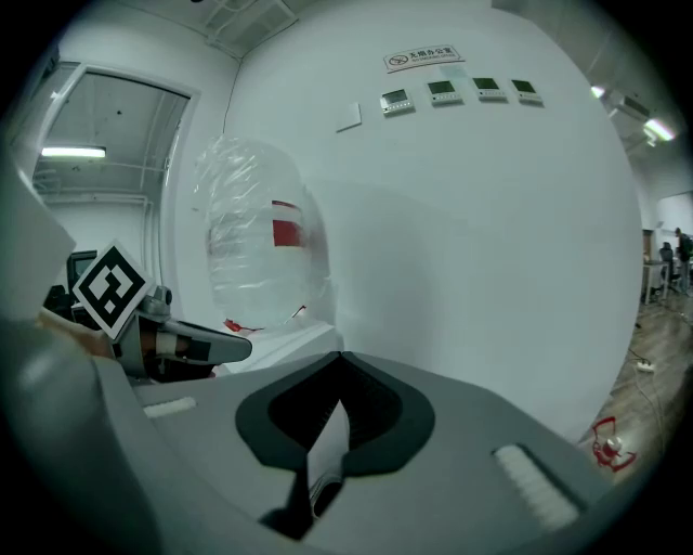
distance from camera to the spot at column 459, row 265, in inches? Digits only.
12.1
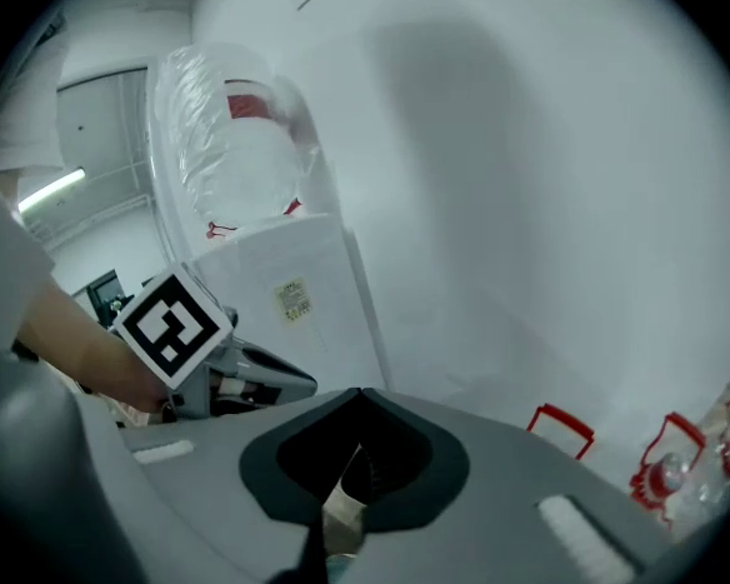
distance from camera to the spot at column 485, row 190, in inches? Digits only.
8.8
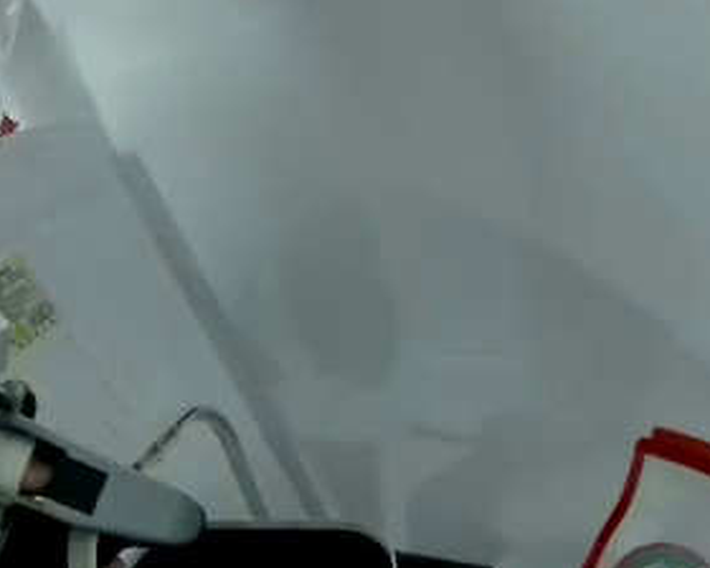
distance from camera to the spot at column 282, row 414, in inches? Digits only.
18.2
